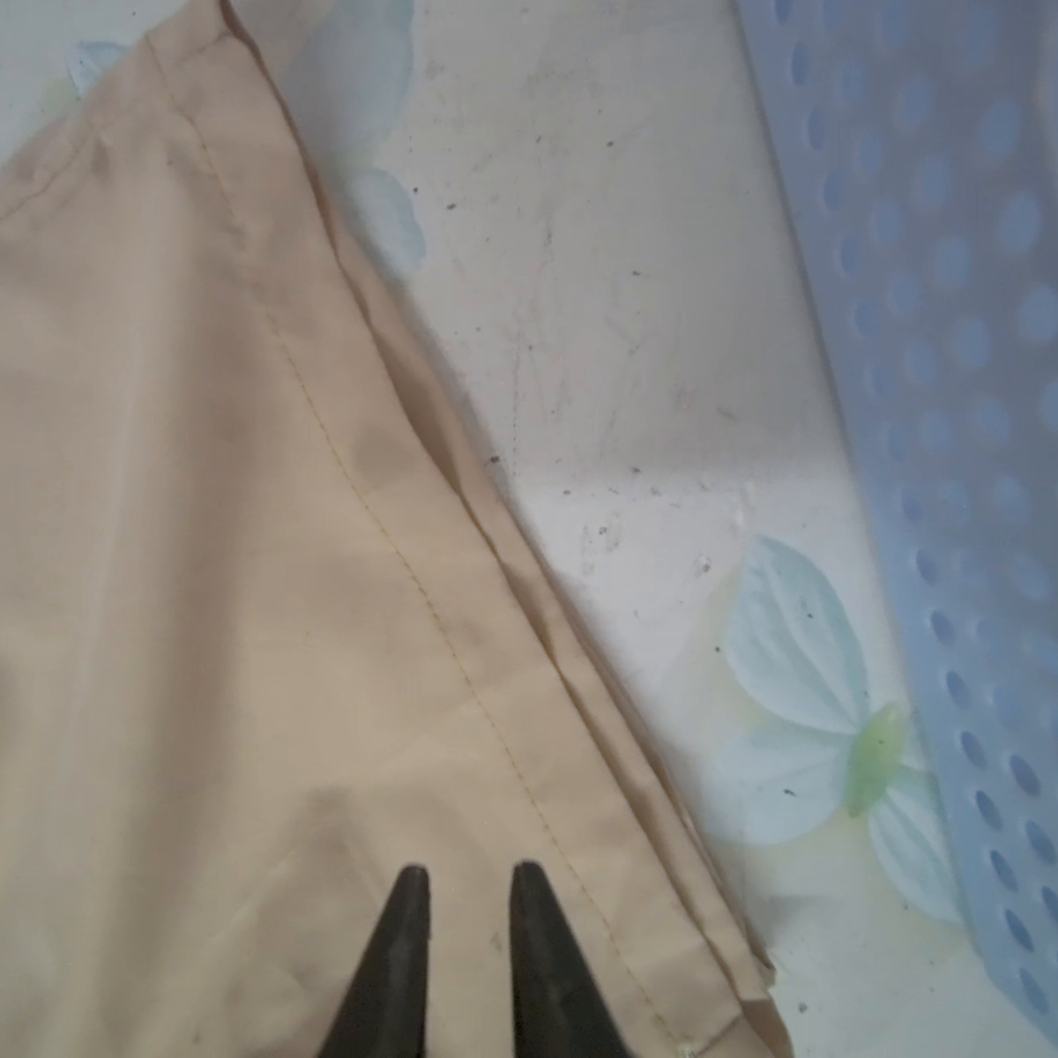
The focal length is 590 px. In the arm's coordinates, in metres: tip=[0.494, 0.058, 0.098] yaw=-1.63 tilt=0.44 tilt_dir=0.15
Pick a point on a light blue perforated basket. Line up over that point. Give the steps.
Light blue perforated basket: at (981, 126)
Where the gripper would land: (490, 733)
Offset right in the picture: about 0.084 m
Offset up in the picture: about 0.115 m
Picture right, in the arm's axes = (cos(yaw), sin(yaw)) = (cos(-1.63), sin(-1.63)) = (-0.059, -0.998)
Picture up, in the arm's axes = (-sin(yaw), cos(yaw)) = (0.998, -0.059)
Move = offset right * picture right + offset up * picture up = 0.084 * (-0.059, -0.998) + 0.115 * (0.998, -0.059) = (0.110, -0.091) m
Target = tip + move = (0.494, 0.058) + (0.110, -0.091) = (0.604, -0.033) m
Length of the move = sqrt(0.110^2 + (-0.091)^2) = 0.143 m
Lined up already (within 0.02 m)? 0.143 >= 0.02, so no
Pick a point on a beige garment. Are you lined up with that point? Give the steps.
Beige garment: at (111, 648)
Where the gripper would land: (490, 733)
Offset right in the picture: about -0.104 m
Offset up in the picture: about 0.025 m
Picture right, in the arm's axes = (cos(yaw), sin(yaw)) = (cos(-1.63), sin(-1.63)) = (-0.059, -0.998)
Picture up, in the arm's axes = (-sin(yaw), cos(yaw)) = (0.998, -0.059)
Move = offset right * picture right + offset up * picture up = -0.104 * (-0.059, -0.998) + 0.025 * (0.998, -0.059) = (0.031, 0.102) m
Target = tip + move = (0.494, 0.058) + (0.031, 0.102) = (0.525, 0.160) m
Length of the move = sqrt(0.031^2 + 0.102^2) = 0.107 m
Lined up (within 0.02 m)? 0.107 >= 0.02, so no
